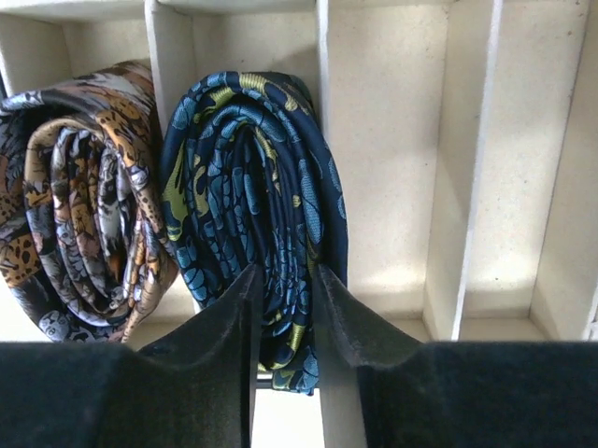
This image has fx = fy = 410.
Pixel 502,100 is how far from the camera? 18.3 centimeters
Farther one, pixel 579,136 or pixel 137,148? Pixel 579,136
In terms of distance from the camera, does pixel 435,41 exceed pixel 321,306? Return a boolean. True
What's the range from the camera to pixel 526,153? 19.1 centimeters
